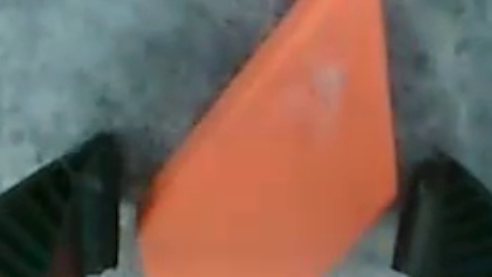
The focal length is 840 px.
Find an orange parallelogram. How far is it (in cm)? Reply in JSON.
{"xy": [267, 196], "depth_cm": 11.1}
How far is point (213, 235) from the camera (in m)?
0.113
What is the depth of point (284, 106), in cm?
10.8
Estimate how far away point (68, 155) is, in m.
0.112
